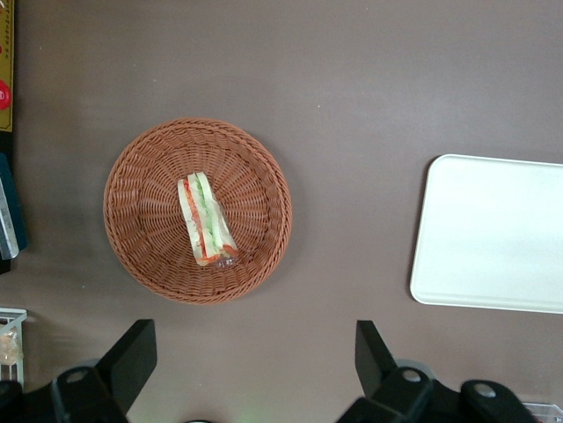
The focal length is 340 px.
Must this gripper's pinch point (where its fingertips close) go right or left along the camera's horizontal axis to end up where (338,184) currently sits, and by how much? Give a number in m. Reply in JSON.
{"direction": "right", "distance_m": 0.104}

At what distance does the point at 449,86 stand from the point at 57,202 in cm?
68.0

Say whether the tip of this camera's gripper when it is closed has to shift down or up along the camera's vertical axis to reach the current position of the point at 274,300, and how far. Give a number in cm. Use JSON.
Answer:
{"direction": "down", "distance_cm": 10.0}

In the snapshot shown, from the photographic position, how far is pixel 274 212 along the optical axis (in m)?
0.554

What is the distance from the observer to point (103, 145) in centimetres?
56.1

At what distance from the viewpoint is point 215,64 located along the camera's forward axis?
21.30 inches

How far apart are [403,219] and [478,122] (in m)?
0.201

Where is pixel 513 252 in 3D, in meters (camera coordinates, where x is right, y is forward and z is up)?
(0.408, 0.602, -0.065)

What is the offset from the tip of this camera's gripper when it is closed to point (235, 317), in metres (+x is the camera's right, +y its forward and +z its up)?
(-0.076, 0.455, -0.132)

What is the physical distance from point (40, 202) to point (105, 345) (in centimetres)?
28.0

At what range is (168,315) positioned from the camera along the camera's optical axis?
616 millimetres

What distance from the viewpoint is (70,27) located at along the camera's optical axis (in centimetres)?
52.8

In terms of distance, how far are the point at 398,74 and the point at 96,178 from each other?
52.6 cm

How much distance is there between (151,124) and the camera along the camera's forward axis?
55.6cm

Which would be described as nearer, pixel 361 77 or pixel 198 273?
pixel 361 77

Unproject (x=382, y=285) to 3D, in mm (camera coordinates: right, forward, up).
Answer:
(176, 612, -124)

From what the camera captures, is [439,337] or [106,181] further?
[439,337]

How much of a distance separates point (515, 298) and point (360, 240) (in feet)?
1.015

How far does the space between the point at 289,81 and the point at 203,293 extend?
1.219 ft

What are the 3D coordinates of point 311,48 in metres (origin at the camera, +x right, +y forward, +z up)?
(0.044, 0.539, 0.266)

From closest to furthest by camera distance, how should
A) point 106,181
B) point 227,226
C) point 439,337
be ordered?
point 227,226 → point 106,181 → point 439,337

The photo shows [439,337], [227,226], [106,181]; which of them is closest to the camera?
[227,226]

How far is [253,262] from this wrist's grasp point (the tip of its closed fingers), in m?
0.410

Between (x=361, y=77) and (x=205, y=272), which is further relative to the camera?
(x=205, y=272)

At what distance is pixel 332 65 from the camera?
544 mm

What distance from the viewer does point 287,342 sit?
0.630m

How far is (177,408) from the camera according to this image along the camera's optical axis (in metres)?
0.651
